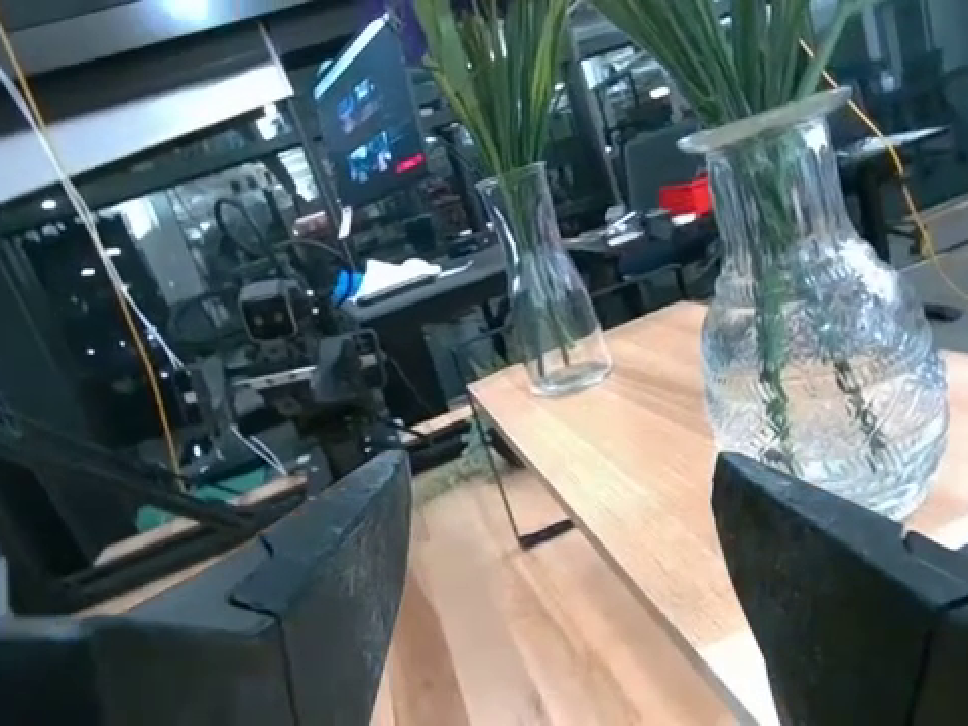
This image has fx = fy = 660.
Question: Depth estimate for the slim vase near column 547, row 283, please. (in cm) Round it. Just the number.
Answer: 41

Question: Depth estimate for the faceted vase near column 821, row 345, please. (in cm) Round it. Just the number.
Answer: 20

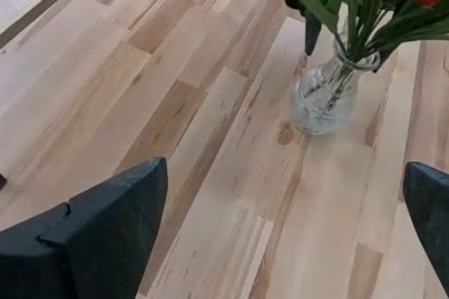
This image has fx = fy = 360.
Question: Depth estimate for the vase near column 327, row 96, please. (in cm) Round it. Just the number.
Answer: 42

